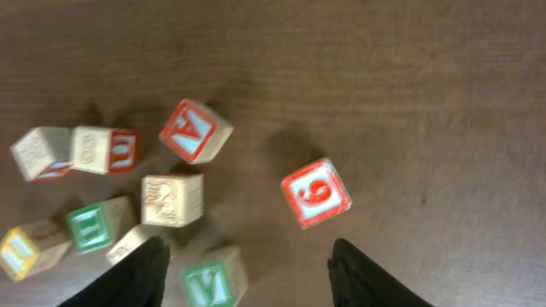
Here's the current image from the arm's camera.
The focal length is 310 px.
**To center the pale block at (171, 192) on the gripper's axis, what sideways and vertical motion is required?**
left: 0.049 m, down: 0.039 m

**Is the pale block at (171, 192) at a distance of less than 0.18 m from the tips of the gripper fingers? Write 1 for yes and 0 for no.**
1

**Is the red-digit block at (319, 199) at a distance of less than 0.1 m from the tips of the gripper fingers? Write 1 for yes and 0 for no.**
1

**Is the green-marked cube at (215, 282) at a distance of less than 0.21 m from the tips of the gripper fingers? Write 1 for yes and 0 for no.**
1

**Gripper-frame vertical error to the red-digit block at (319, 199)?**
down: 0.029 m

